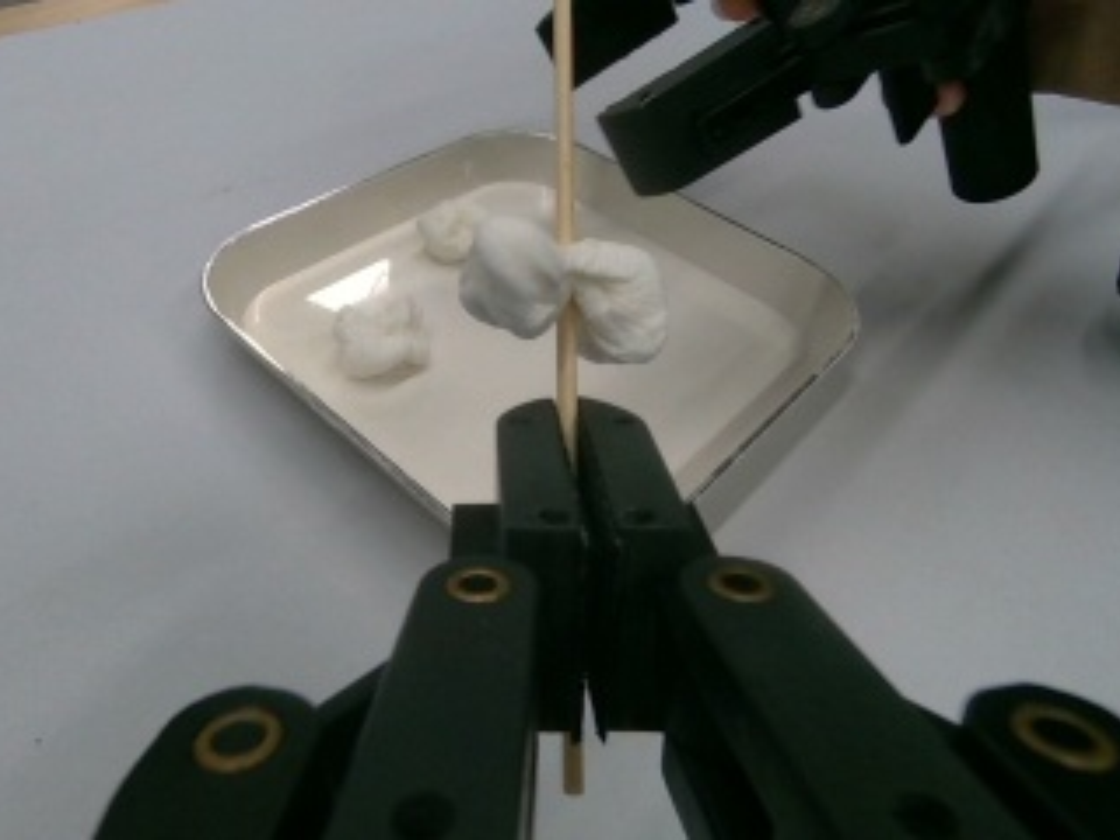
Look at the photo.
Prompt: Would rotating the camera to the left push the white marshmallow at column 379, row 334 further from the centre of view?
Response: no

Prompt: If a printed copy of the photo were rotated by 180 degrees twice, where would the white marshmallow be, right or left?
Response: left

